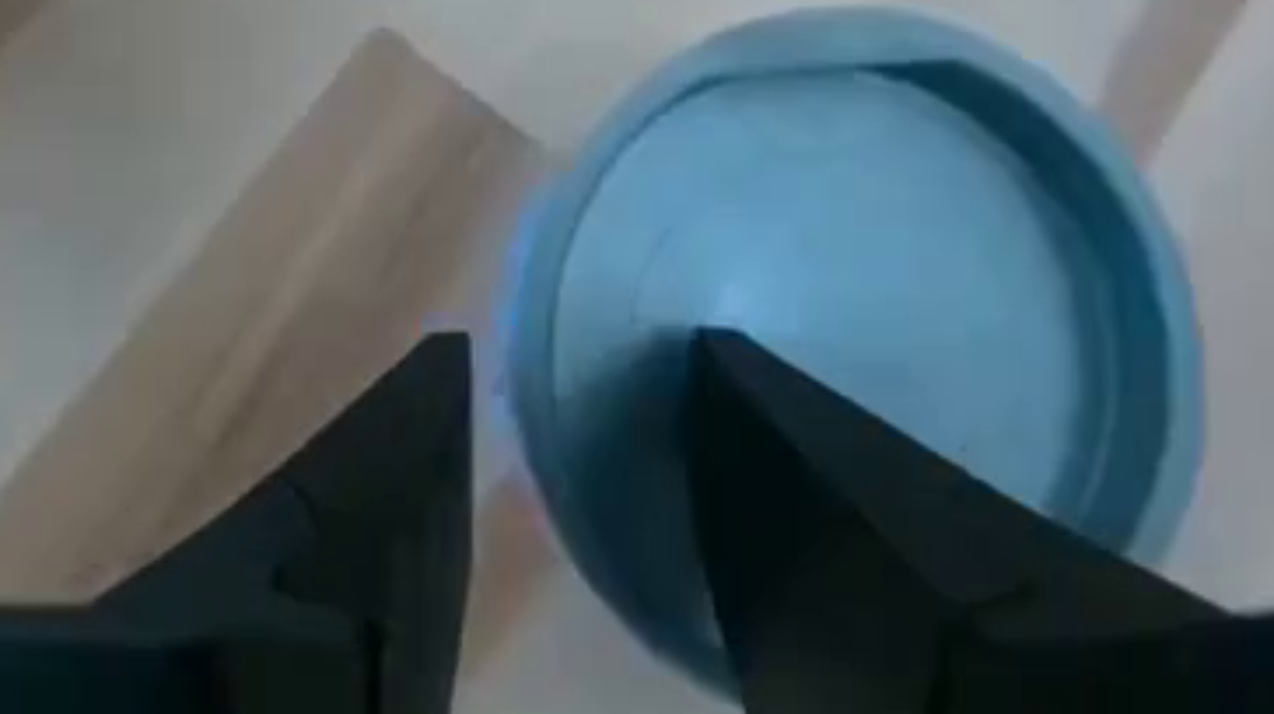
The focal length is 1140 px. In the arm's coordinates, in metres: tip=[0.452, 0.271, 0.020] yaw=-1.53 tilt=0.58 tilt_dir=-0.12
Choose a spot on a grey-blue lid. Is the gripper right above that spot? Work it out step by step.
Grey-blue lid: at (848, 190)
Going straight down, the gripper lands at: (581, 387)
Gap right in the image ≈ 0.024 m
Gap up in the image ≈ 0.017 m
Image right, in the arm's axes = (cos(yaw), sin(yaw)) = (cos(-1.53), sin(-1.53)) = (0.041, -0.999)
Image up, in the arm's axes = (-sin(yaw), cos(yaw)) = (0.999, 0.041)
Move = gap right × image right + gap up × image up = 0.024 × (0.041, -0.999) + 0.017 × (0.999, 0.041) = (0.018, -0.023) m
Target = tip + move = (0.452, 0.271) + (0.018, -0.023) = (0.470, 0.248) m
Distance to move = √(0.018² + (-0.023)²) = 0.029 m
Lined up (within 0.02 m)? 0.029 ≥ 0.02, so no
